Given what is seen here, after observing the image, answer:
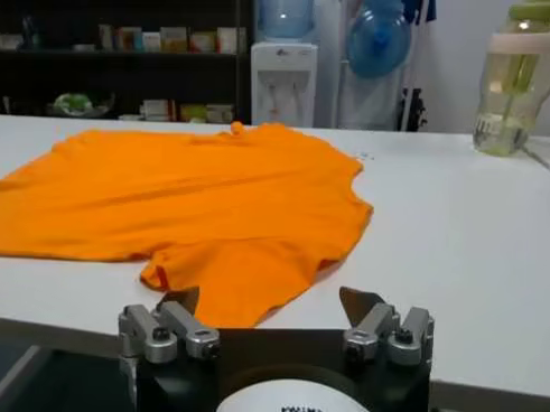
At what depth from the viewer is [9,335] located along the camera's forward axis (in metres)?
0.30

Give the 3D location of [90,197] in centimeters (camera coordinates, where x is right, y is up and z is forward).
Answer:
(-25.3, 1.2, 48.7)

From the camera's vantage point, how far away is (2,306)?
304mm

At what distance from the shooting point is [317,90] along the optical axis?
2059mm

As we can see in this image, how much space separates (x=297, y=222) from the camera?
44.4 cm

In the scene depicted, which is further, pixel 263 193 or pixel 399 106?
pixel 399 106

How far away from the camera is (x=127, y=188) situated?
514mm

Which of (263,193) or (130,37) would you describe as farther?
(130,37)

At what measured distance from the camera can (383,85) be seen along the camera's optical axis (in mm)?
2032

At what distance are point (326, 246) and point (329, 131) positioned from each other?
1.425ft

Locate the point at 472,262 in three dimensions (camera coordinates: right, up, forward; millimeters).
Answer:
(203, -59, 392)

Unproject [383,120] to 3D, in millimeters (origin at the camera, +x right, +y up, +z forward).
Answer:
(604, 479, 2108)

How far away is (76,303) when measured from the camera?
30.9 cm

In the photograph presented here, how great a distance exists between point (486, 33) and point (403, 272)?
1965 millimetres

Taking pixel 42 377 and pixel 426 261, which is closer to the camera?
pixel 426 261

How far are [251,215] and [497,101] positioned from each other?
476mm

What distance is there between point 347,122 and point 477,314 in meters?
1.91

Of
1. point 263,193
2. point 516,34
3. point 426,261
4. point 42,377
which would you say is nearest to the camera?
point 426,261

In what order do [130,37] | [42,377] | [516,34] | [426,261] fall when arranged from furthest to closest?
[130,37], [42,377], [516,34], [426,261]

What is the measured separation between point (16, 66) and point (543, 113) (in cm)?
300.1

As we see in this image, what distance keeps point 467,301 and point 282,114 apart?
5.125 ft

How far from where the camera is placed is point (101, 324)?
290 mm

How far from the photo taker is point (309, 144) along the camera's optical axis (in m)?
0.68
